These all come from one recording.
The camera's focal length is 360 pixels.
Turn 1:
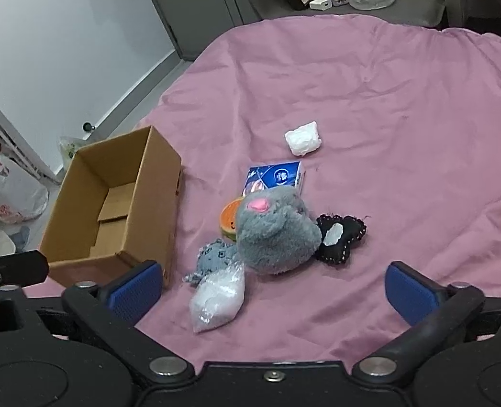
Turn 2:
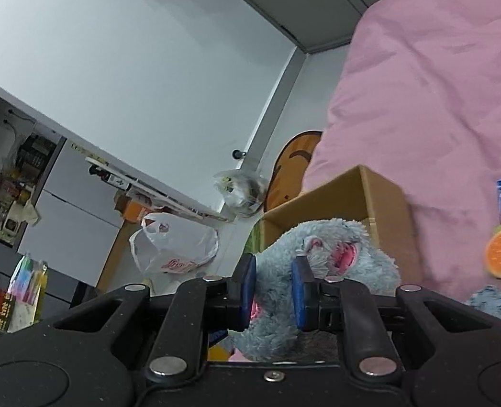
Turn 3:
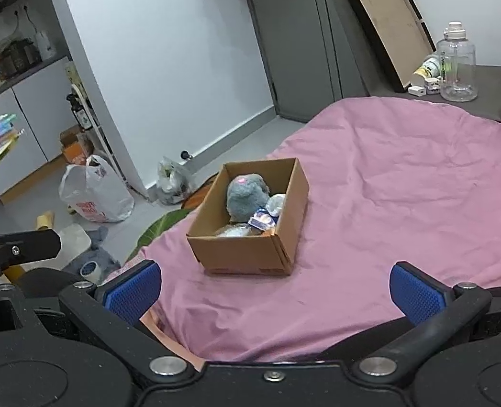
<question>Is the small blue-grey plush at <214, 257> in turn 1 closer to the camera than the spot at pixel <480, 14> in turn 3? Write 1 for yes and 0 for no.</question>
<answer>1</answer>
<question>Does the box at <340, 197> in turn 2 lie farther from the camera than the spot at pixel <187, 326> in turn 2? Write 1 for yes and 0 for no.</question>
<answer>1</answer>
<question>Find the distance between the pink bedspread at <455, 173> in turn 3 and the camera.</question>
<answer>about 60.0 centimeters</answer>
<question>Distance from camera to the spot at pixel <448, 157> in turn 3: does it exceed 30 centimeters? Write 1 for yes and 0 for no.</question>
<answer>1</answer>
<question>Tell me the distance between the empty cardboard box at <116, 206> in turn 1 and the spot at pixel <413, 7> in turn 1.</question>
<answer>about 74.0 centimeters</answer>
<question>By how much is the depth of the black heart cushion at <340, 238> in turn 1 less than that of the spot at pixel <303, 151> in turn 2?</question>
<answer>102.8 centimeters</answer>
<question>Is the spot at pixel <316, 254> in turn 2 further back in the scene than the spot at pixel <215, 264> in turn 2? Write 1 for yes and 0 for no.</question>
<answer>0</answer>
